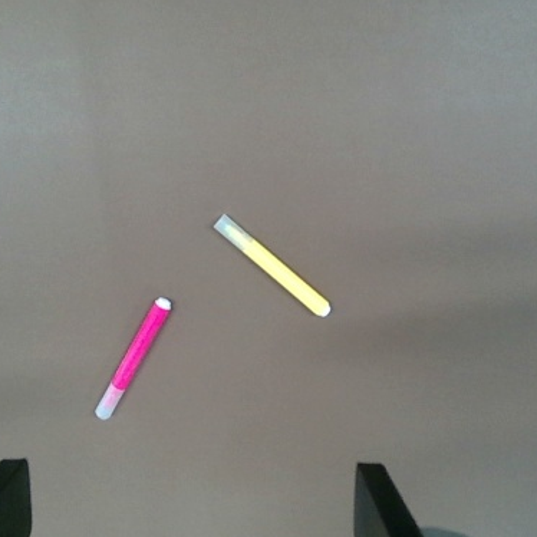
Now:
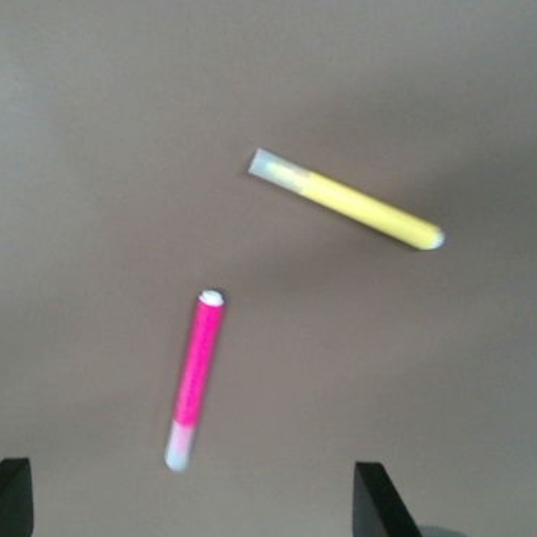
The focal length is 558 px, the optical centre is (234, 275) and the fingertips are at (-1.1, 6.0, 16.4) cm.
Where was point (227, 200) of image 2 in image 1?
[194, 241]
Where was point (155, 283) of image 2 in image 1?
[129, 282]
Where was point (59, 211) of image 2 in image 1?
[79, 215]
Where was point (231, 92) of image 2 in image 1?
[217, 173]
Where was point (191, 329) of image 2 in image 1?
[143, 321]
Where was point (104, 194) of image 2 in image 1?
[113, 212]
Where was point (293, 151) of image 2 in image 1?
[246, 223]
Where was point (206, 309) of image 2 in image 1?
[157, 309]
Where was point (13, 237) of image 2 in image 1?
[42, 223]
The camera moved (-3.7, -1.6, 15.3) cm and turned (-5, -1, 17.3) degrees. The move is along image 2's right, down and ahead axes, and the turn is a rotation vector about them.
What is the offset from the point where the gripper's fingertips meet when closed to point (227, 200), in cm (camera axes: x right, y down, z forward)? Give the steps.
Match in image 1: (194, 241)
Lens distortion: small
Without the rotation = (194, 241) rotated by (5, 1, -17.3) degrees = (188, 205)
Shift in x = 188 - 227 = -39 px
Pixels from centre = 188 - 234 = -46 px
Depth = (focal length * move right - pixels from centre * move ahead) / shift = (558 * (-3.7) - (-46) * 15.3) / (-39) = (-2064.6 - (-703.8)) / (-39) = -1360.8 / (-39) = 34.9 cm
Right of the camera = (x - centre x) * depth / focal length = (227 - 234) * 34.9 / 558 = -0.4 cm
Down from the camera = (y - centre y) * depth / focal length = (200 - 275) * 34.9 / 558 = -4.7 cm
From the fingertips = (right, down, depth) - fingertips = (-0.4, -4.7, 34.9) - (-1.1, 6.0, 16.4) = (0.7, -10.7, 18.5) cm
If I closed now, would that point be between the fingertips? no
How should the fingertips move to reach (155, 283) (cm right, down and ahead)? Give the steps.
Match in image 1: (129, 282)
Lens distortion: small, but there's too little parallax to triangulate reliably
Estimated depth: about 35.9 cm
Right of the camera = (x - centre x) * depth / focal length = (155 - 234) * 35.9 / 558 = -5.1 cm
Down from the camera = (y - centre y) * depth / focal length = (283 - 275) * 35.9 / 558 = 0.5 cm
From the fingertips = (right, down, depth) - fingertips = (-5.1, 0.5, 35.9) - (-1.1, 6.0, 16.4) = (-4.0, -5.5, 19.5) cm
If I closed now, would that point be between the fingertips? no
